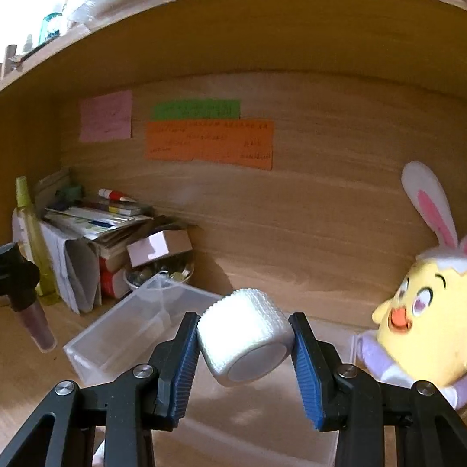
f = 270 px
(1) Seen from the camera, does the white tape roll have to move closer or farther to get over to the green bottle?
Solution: farther
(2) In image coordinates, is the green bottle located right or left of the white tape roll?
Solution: left
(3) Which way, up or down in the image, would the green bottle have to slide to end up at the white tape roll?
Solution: down
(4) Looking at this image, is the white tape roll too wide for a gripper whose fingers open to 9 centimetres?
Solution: no
